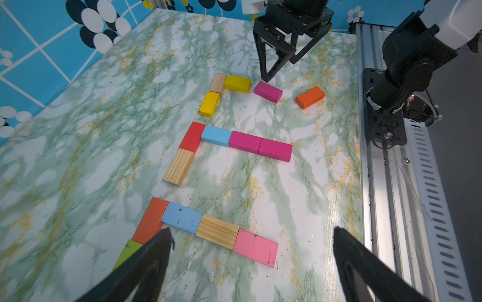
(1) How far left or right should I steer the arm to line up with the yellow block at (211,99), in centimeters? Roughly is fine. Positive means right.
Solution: -8
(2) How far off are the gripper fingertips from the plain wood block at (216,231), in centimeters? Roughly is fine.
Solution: 18
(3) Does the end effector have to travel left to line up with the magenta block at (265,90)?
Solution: No
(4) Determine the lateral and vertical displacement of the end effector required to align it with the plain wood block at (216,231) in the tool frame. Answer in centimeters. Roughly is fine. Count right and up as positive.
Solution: -5, -14
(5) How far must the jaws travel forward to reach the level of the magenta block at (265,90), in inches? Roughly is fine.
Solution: 13
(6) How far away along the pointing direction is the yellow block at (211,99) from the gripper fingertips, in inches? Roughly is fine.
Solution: 13
